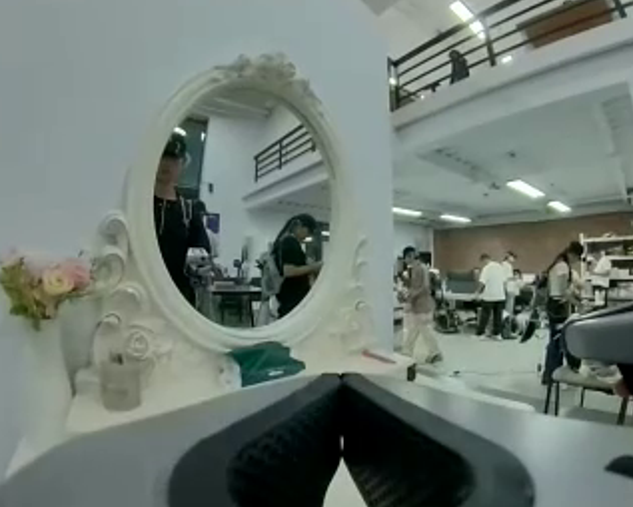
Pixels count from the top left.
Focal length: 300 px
**Question:** Is it the surface at <70, 108> or the surface at <346, 264> that's closer to the camera?
**Answer:** surface at <70, 108>

**Question:** Is it the surface at <216, 86> or the surface at <596, 96> that's closer to the camera?
**Answer:** surface at <216, 86>

**Question:** Is it the surface at <508, 344> or the surface at <90, 416> that's closer to the camera?
**Answer:** surface at <90, 416>

**Question:** Compute the depth of the surface at <140, 38> in camera coordinates. I need it in cm. Just the number.
**Answer:** 51.1

